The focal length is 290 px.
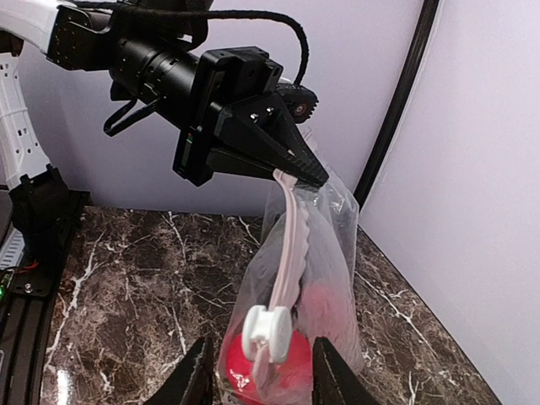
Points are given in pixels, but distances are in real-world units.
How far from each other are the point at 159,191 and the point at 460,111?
2.351 feet

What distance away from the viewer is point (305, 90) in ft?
0.85

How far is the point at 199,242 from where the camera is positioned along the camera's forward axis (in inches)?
21.70

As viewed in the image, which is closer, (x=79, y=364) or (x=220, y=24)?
(x=79, y=364)

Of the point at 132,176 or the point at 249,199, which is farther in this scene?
the point at 249,199

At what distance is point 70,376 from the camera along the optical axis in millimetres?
249

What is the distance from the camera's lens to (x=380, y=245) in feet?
2.43

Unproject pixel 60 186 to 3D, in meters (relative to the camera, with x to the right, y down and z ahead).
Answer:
(-0.290, -0.023, 0.346)

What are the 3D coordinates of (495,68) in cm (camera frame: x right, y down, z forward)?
(49.9, -28.7, 43.0)

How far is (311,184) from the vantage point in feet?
0.62

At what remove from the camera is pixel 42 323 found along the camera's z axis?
289 millimetres

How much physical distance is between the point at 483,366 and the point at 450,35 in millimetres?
760

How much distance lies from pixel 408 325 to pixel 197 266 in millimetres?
423

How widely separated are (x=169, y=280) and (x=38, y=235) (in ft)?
0.73

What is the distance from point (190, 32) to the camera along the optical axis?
196 millimetres

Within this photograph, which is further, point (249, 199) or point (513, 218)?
point (249, 199)

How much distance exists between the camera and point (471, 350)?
0.44 meters
